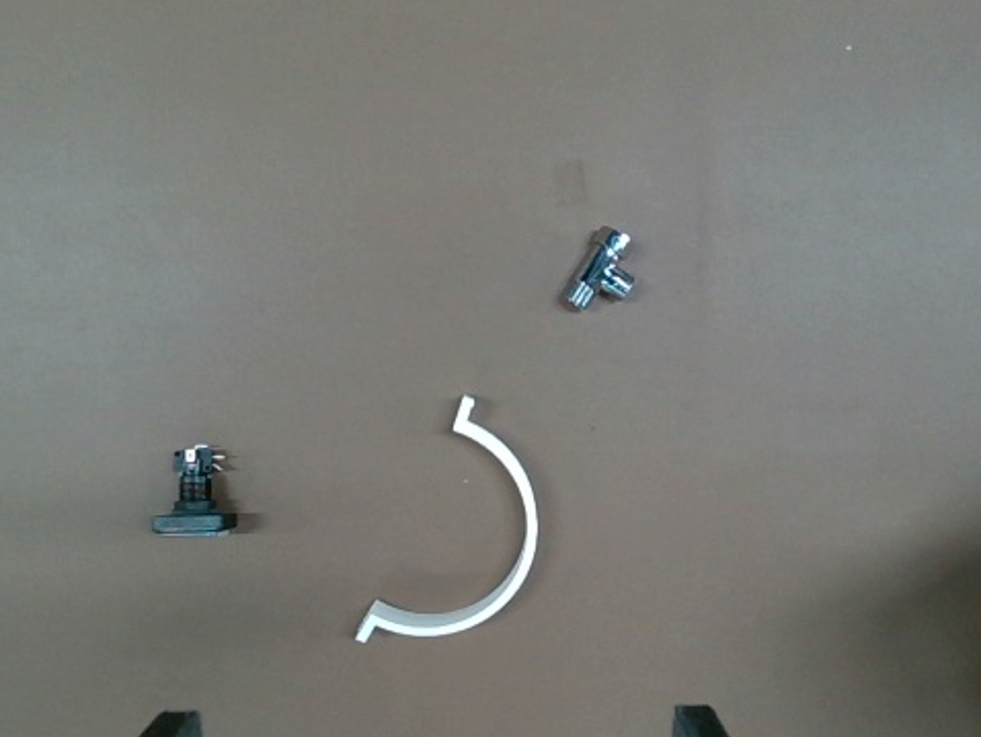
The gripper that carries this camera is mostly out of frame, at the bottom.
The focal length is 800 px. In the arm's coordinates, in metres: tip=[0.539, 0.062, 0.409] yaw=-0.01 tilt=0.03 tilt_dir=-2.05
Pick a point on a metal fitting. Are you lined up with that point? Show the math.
Metal fitting: at (602, 278)
Spot straight below the gripper: (487, 447)
Error right in the picture ≈ 0.083 m
Error up in the picture ≈ 0.117 m
Picture right, in the arm's axes = (cos(yaw), sin(yaw)) = (cos(-0.01), sin(-0.01)) = (1.000, -0.010)
Picture up, in the arm's axes = (-sin(yaw), cos(yaw)) = (0.010, 1.000)
Move = error right · picture right + error up · picture up = 0.083 · (1.000, -0.010) + 0.117 · (0.010, 1.000) = (0.084, 0.116) m
Target = tip + move = (0.539, 0.062) + (0.084, 0.116) = (0.623, 0.178) m
Distance to move = √(0.084² + 0.116²) = 0.143 m
Lined up (within 0.02 m)? 0.143 ≥ 0.02, so no
